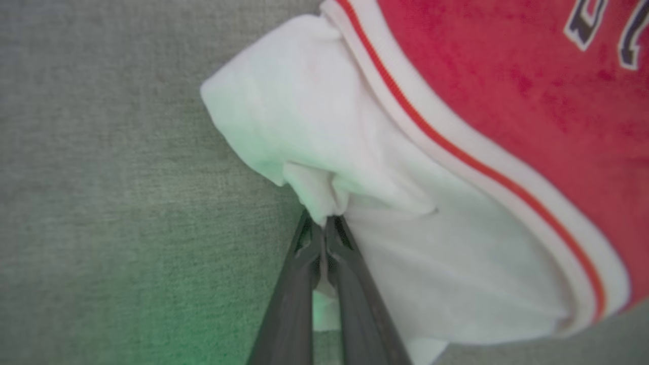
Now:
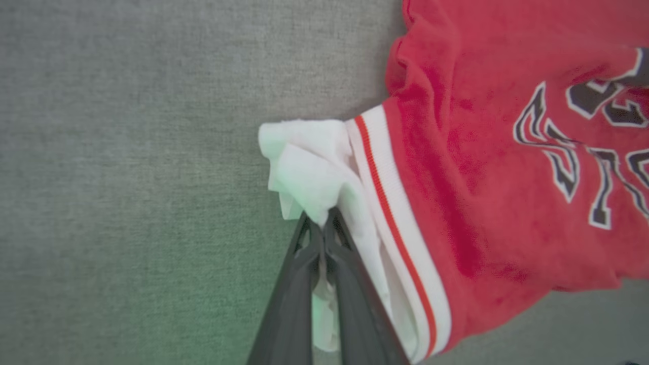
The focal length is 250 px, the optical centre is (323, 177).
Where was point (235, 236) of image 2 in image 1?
[241, 292]
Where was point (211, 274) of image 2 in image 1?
[217, 335]
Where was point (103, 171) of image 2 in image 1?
[81, 228]
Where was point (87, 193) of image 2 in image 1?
[66, 255]
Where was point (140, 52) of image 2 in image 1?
[109, 80]
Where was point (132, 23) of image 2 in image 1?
[96, 44]
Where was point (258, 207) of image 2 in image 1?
[266, 255]
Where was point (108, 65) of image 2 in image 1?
[73, 99]
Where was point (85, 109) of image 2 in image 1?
[53, 156]
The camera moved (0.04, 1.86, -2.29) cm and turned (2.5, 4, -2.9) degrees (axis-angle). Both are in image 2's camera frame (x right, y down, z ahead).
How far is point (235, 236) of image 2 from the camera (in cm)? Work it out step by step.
Match in image 1: (241, 292)
Lens distortion: small
With the camera's turn undone = (241, 292) rotated by (-2.5, -4, 2.9) degrees = (213, 304)
Disparity in y = 304 - 236 = 68 px
Pixels from centre = 304 - 177 = 127 px
Depth = (focal length · move down - pixels from centre · move ahead) / disparity = (250 · 1.86 - 127 · (-2.29)) / 68 = (465 - (-290.83)) / 68 = 755.83 / 68 = 11.1 cm
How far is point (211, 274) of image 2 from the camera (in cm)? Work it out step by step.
Match in image 1: (217, 335)
Lens distortion: small
With the camera's turn undone = (217, 335) rotated by (-2.5, -4, 2.9) degrees = (183, 350)
Disparity in y = 350 - 274 = 76 px
Pixels from centre = 350 - 177 = 173 px
Depth = (focal length · move down - pixels from centre · move ahead) / disparity = (250 · 1.86 - 173 · (-2.29)) / 76 = (465 - (-396.17)) / 76 = 861.17 / 76 = 11.3 cm
